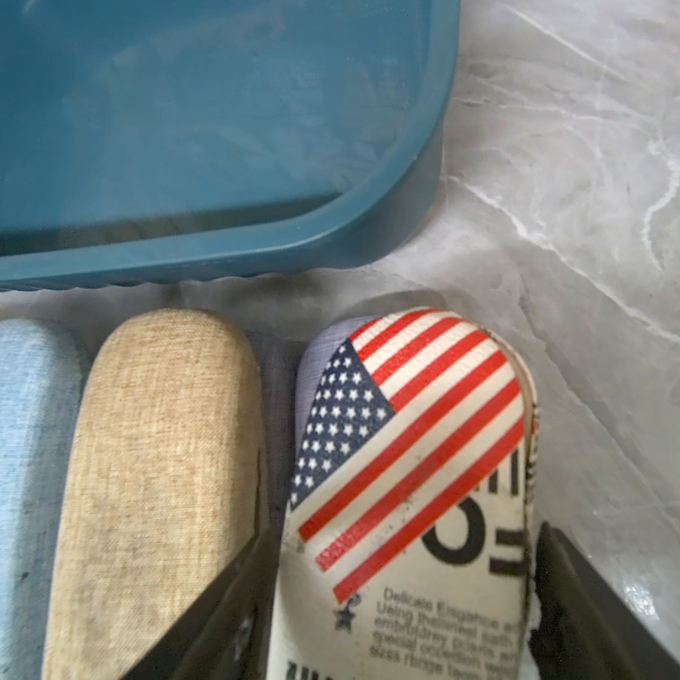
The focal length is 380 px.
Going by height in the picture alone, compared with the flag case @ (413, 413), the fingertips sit lower.
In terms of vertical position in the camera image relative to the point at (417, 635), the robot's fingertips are further up.
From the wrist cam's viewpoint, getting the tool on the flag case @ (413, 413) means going up.
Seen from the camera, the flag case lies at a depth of 3 inches.
